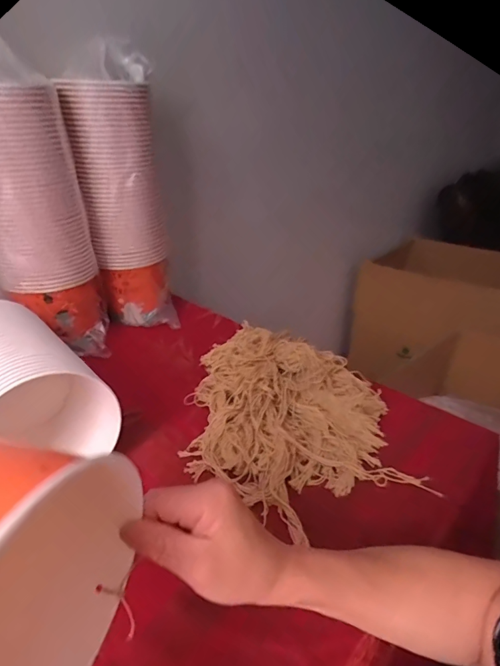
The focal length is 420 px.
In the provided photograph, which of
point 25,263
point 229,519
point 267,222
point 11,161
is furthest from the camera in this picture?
point 267,222

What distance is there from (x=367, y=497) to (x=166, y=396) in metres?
0.356

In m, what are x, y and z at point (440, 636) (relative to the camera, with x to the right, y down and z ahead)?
(0.148, 0.236, 0.301)

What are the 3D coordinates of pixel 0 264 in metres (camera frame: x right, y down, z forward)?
(-0.416, -0.112, 0.715)

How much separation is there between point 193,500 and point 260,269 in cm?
140.3

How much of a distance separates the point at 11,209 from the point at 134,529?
23.24 inches

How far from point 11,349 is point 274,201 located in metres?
1.046

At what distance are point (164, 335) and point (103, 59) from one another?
0.498m

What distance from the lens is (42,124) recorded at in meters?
0.648

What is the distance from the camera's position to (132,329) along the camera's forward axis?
861mm

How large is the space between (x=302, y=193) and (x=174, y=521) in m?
1.183

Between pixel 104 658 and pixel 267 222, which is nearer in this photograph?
pixel 104 658

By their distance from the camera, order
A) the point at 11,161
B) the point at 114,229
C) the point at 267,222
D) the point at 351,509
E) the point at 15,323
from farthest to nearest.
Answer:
the point at 267,222 → the point at 114,229 → the point at 11,161 → the point at 15,323 → the point at 351,509

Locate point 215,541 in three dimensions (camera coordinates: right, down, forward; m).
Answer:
(-0.022, 0.132, 0.253)

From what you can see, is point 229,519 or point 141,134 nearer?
point 229,519

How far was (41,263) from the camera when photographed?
712 mm

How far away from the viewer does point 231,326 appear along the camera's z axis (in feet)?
2.883

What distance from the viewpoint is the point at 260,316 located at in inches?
71.58

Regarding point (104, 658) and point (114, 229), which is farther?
point (114, 229)

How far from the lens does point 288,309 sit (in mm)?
1767

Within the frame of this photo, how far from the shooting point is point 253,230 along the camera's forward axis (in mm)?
1480

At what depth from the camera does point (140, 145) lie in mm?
758

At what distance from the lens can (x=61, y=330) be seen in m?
0.772
